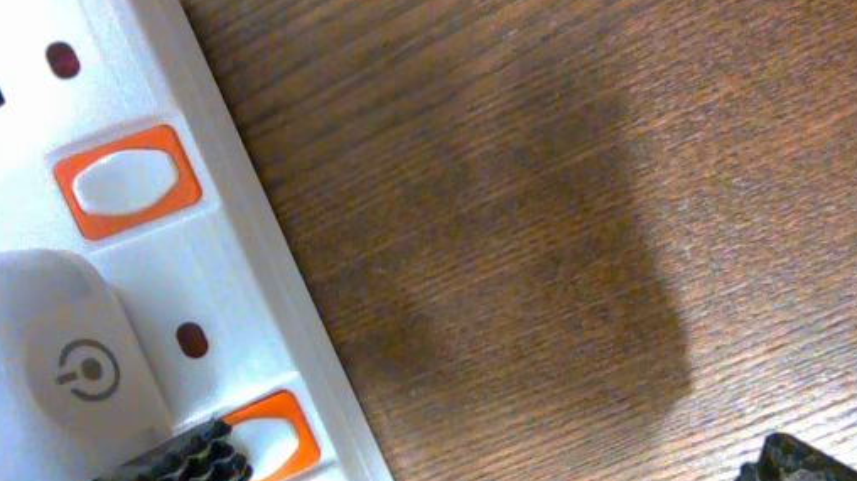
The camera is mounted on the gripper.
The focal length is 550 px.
Sideways, where's the orange switch at (275,436) compared to the fingertips in centimeters? A rough figure will do. Answer in JSON. Positive means right.
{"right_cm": -4}
Sideways, where's the white adapter at (48,358) compared to the fingertips in centimeters? A rough figure will do. Answer in JSON. Count right as positive.
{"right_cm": -6}
I want to know how far the orange switch at (275,436) is from the camera. (in centimeters) A rough figure will do. Answer in JSON.
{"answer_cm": 10}
Say the depth of the white adapter at (48,358). (in centimeters) A rough figure will do. Answer in JSON.
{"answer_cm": 7}
